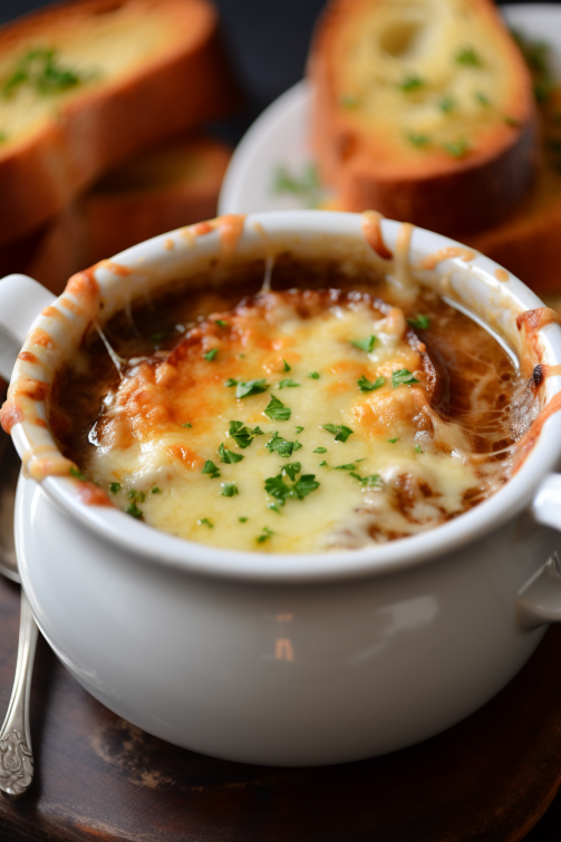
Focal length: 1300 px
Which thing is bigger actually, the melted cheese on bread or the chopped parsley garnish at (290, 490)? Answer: the melted cheese on bread
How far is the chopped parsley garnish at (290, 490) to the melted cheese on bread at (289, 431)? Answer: roughly 2.0 centimetres
